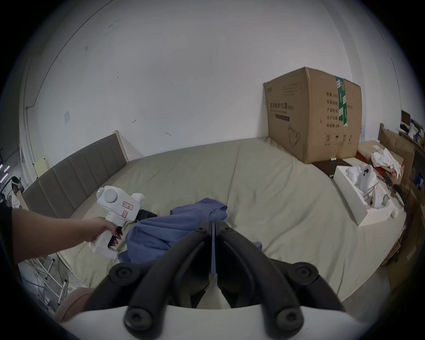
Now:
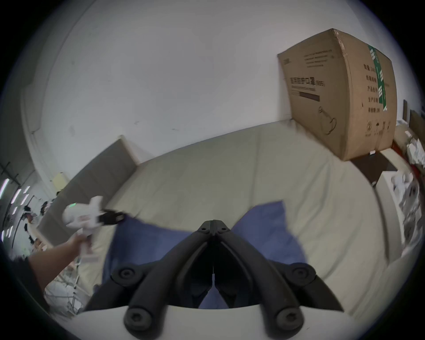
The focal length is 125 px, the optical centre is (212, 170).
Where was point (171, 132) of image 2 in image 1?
[164, 136]
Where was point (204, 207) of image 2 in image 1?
[194, 188]
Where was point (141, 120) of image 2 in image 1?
[139, 120]
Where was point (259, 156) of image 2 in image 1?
[238, 159]
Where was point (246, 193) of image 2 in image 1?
[227, 179]
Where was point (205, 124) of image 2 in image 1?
[195, 133]
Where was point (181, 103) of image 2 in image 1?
[178, 112]
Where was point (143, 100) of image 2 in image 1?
[145, 103]
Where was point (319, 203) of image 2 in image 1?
[282, 185]
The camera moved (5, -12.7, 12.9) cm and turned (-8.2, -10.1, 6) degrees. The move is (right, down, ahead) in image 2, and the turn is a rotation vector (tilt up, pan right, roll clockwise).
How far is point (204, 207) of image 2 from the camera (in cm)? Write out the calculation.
In image 1: (194, 188)
Lens distortion: small
With the camera's turn undone = (194, 188) rotated by (8.2, 10.1, -6) degrees = (217, 170)
Shift in y = 170 − 207 = -37 px
Pixels from centre = 170 − 170 = 0 px
Depth = (focal length × move down − pixels from centre × move ahead) ÷ shift = (125 × (-12.7) − 0 × 12.9) ÷ (-37) = (-1587.5 − 0) ÷ (-37) = -1587.5 ÷ (-37) = 42.9 cm
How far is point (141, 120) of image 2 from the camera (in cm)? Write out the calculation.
In image 1: (139, 120)
Lens distortion: too large to triangulate
Depth ≈ 95.9 cm
